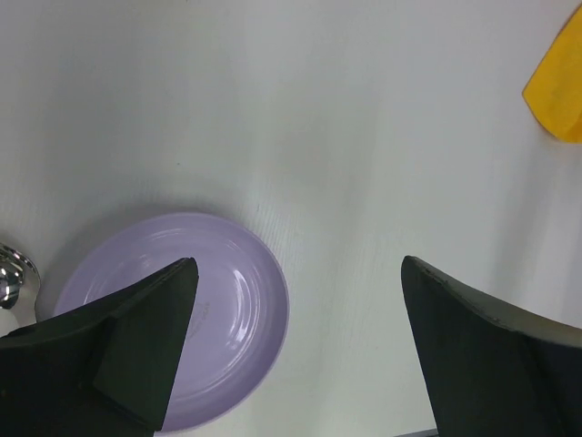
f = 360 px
how much deeper in the frame is the point at (x=552, y=87) than the point at (x=214, y=136)
[inches]
The front-to-back separation from the point at (x=214, y=136) back to the point at (x=552, y=87) is 8.2 inches.
Determine whether the table seen at (x=300, y=346) is positioned farther from the camera than the point at (x=77, y=139).
Yes
Give me the depth of the point at (x=453, y=242). [inches]
The point at (x=453, y=242) has a depth from the camera of 18.9 inches.
What depth does the camera see the point at (x=387, y=322) at (inches)?
The estimated depth of the point at (x=387, y=322) from the camera is 17.5 inches.
please estimate depth for the point at (x=46, y=353)
[inches]
Along the camera's viewing axis, the point at (x=46, y=353) is 2.5 inches out.
The point at (x=452, y=279) — depth (inches)?
The point at (x=452, y=279) is at a depth of 4.4 inches.
Give an estimate of the distance between the table seen at (x=300, y=346) and the point at (x=214, y=136). [inches]
From the table seen at (x=300, y=346) to the point at (x=214, y=136) it is 9.4 inches.
